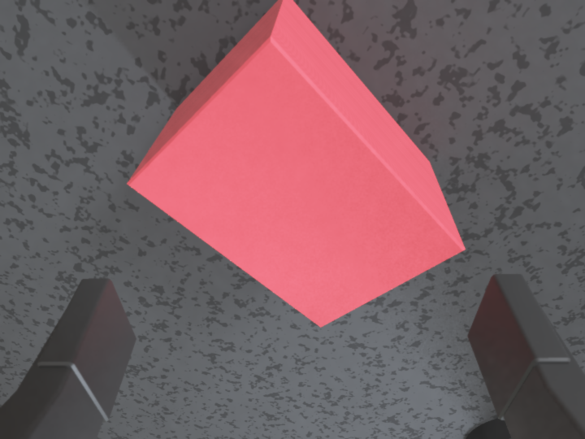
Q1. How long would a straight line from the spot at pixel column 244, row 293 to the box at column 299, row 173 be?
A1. I get 14.7 centimeters.

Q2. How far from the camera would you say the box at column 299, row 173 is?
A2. The depth is 13.3 centimeters.

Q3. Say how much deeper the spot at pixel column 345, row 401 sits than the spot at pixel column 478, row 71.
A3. By about 16.2 centimeters.

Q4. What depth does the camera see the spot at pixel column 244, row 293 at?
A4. Approximately 26.3 centimeters.

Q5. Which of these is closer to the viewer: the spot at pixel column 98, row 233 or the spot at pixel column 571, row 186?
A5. The spot at pixel column 571, row 186, it seems.

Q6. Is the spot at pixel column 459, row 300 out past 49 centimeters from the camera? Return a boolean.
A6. false

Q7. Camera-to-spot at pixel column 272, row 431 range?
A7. It's 37.2 centimeters away.

